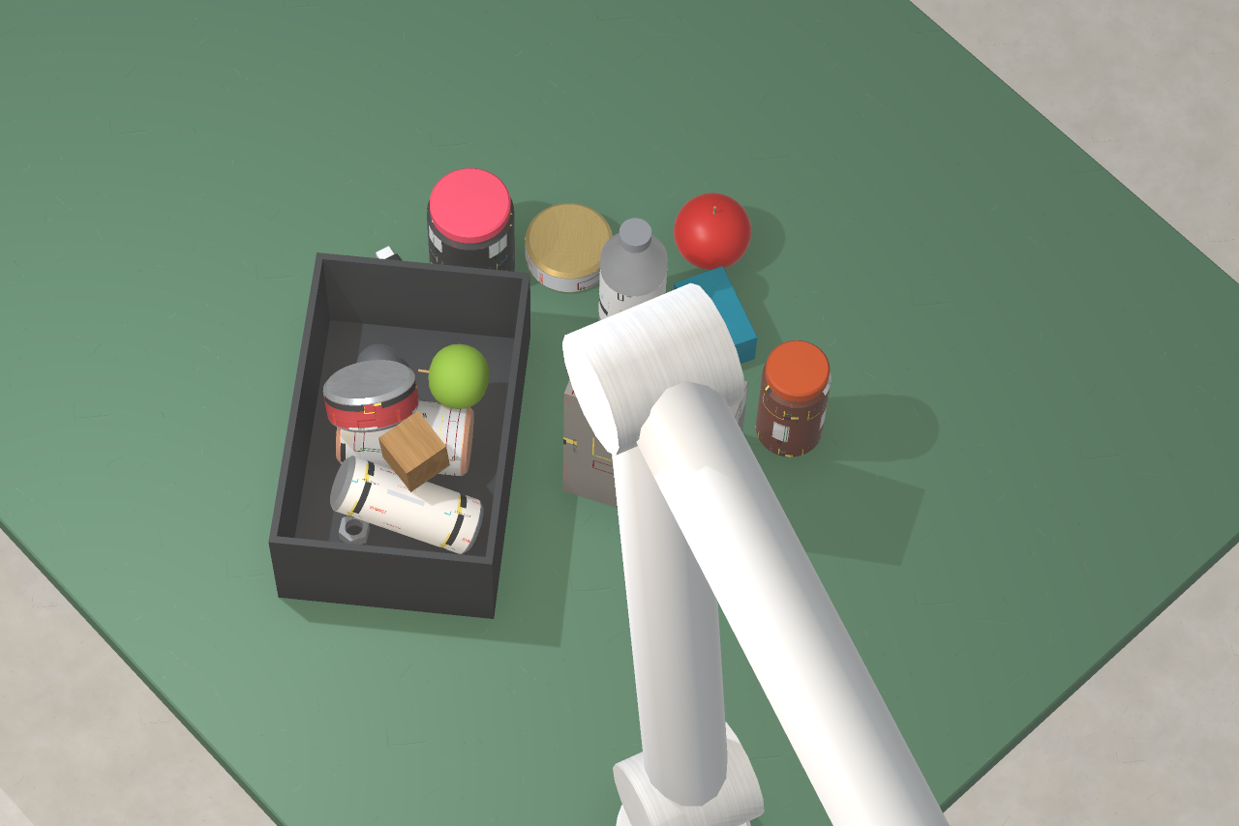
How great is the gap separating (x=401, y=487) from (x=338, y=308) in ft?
0.767

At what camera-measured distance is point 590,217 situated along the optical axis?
310.8cm

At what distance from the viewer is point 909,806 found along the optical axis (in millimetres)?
2125

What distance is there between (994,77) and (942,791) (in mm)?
772

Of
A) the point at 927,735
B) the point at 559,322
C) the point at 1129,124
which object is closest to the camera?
the point at 927,735

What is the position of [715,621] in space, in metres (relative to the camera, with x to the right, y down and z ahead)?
(0.075, 0.163, 2.500)

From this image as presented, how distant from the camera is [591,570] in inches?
117.05

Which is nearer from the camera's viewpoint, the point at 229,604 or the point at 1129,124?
the point at 229,604

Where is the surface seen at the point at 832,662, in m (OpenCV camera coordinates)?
(0.144, 0.168, 2.157)

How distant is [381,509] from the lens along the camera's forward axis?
291.2 cm

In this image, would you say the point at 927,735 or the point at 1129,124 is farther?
the point at 1129,124

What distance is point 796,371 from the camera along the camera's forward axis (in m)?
2.931

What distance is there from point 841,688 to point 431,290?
0.971 meters

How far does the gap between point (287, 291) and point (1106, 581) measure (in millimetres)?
832

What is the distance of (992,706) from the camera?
291.9 centimetres

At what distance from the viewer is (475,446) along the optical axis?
3.027 m

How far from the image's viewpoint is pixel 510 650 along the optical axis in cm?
293.4
